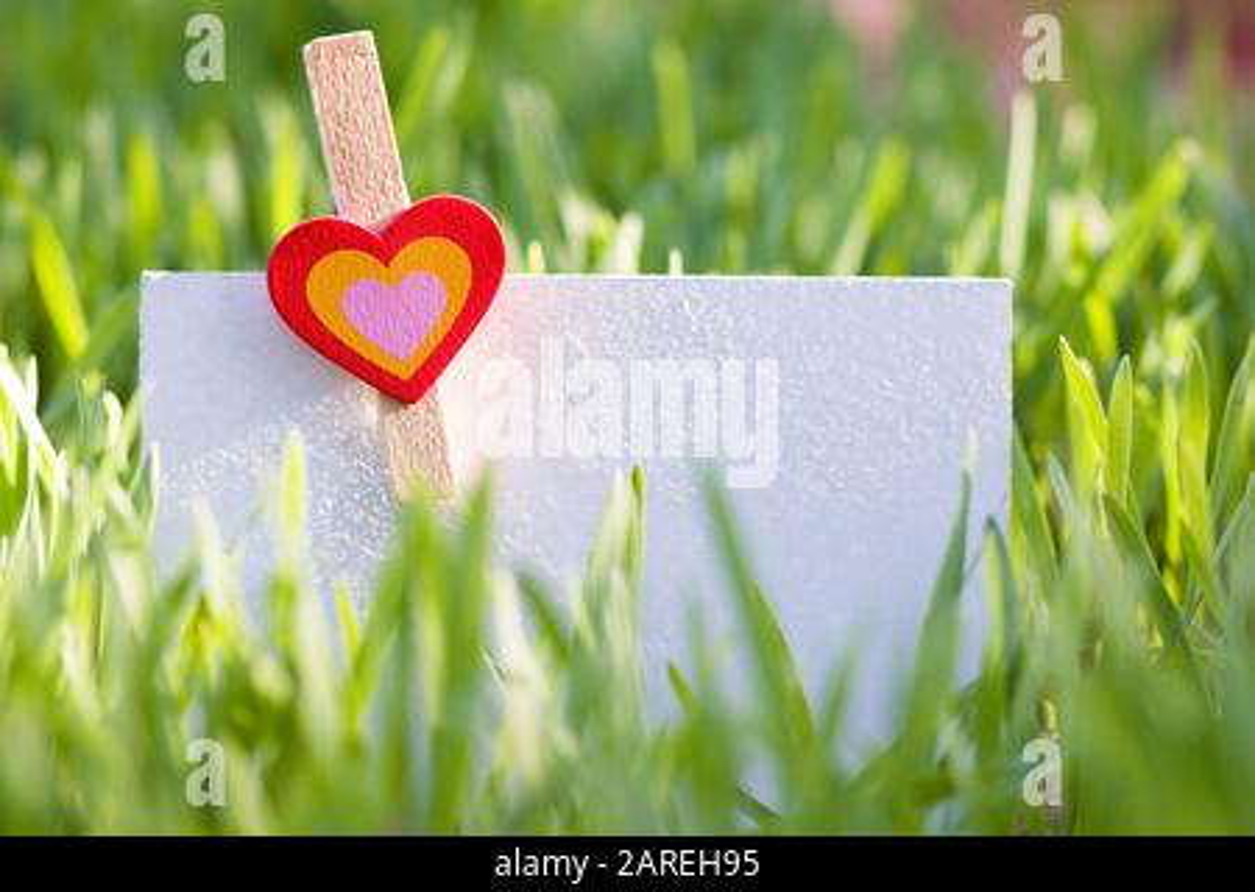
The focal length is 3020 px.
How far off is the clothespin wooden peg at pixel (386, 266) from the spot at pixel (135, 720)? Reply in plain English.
The real-world distance between the spot at pixel (135, 720) and the clothespin wooden peg at pixel (386, 266) is approximately 2.1 in.
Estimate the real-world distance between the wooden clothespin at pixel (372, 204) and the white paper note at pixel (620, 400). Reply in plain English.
The Euclidean distance from the wooden clothespin at pixel (372, 204) to the white paper note at pixel (620, 400) measures 1.1 in.
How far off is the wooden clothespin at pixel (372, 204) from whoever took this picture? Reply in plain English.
The distance between the lens and the wooden clothespin at pixel (372, 204) is 10.4 in.
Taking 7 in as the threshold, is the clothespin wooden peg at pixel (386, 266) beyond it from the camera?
yes
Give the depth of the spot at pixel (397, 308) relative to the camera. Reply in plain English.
The range from the camera to the spot at pixel (397, 308) is 10.2 in.
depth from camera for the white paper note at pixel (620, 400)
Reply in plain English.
The camera's distance to the white paper note at pixel (620, 400) comes out to 10.3 in.
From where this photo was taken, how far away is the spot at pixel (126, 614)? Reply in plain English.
The camera's distance to the spot at pixel (126, 614) comes out to 9.1 in.
